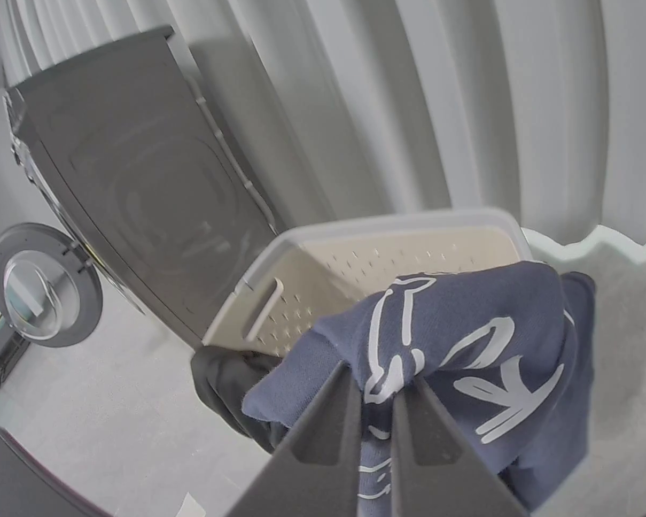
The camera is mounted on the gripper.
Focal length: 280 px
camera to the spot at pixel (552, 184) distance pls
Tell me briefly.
About 460 millimeters.
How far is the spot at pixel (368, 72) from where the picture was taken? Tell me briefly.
464 millimeters.
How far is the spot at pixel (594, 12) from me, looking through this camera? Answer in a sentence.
The camera is 204 millimeters from the spot at pixel (594, 12).
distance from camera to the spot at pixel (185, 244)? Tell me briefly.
Somewhere near 612 millimeters.
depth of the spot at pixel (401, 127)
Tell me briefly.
Maybe 532 millimeters.
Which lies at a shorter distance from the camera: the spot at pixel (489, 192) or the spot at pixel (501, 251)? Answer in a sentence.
It looks like the spot at pixel (501, 251) is nearer.
